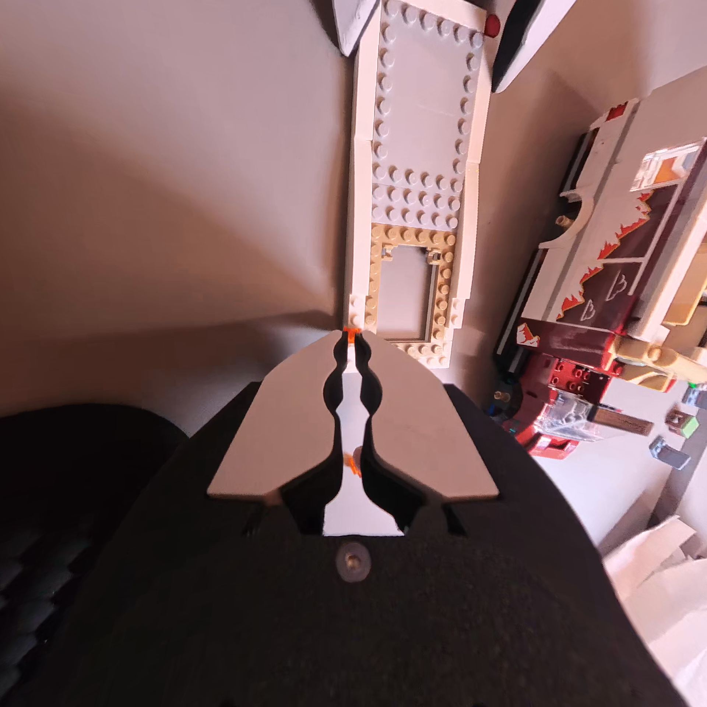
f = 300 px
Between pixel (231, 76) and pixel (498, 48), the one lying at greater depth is pixel (498, 48).
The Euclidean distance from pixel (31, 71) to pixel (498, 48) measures 7.1 inches.
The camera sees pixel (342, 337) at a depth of 4.8 inches.
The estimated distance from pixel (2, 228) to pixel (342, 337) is 4.8 inches.
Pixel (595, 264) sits 5.6 inches from the camera.
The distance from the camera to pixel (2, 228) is 4.0 inches.
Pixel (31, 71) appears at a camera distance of 3.7 inches.
